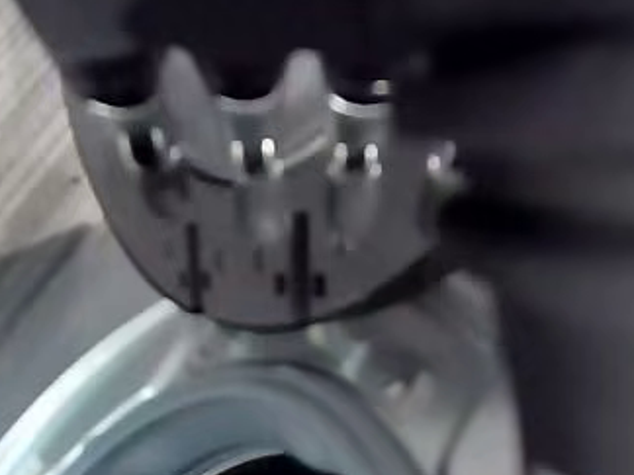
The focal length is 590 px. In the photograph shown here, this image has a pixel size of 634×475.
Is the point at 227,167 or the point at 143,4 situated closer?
the point at 143,4

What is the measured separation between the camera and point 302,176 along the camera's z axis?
16.8 cm

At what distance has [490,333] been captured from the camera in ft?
0.780

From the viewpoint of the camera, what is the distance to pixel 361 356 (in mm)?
268

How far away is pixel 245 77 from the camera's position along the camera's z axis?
128 millimetres

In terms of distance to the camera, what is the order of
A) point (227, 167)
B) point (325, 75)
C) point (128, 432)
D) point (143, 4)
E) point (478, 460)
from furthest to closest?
point (128, 432) > point (478, 460) > point (227, 167) > point (325, 75) > point (143, 4)

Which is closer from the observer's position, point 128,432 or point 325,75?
point 325,75

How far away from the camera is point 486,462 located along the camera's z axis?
0.662 ft

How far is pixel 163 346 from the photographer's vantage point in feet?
1.302

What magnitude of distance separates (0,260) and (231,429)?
383mm

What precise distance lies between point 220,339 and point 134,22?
287 mm

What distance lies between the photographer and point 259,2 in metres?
0.083

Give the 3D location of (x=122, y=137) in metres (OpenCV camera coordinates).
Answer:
(-0.046, -0.023, 0.143)

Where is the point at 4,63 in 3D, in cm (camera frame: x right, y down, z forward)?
(-30.9, -16.9, 61.2)

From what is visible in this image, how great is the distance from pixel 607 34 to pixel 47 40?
0.296 feet

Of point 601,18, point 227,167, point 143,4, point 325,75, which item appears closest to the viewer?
point 601,18

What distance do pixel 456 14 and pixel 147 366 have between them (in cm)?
37.8

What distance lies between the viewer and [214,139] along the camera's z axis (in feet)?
0.502

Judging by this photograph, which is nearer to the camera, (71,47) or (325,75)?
(71,47)

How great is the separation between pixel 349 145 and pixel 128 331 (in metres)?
0.323

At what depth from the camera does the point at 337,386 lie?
0.271 meters

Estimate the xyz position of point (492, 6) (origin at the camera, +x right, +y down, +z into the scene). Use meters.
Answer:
(0.015, -0.020, 0.056)

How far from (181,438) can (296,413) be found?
0.397 feet
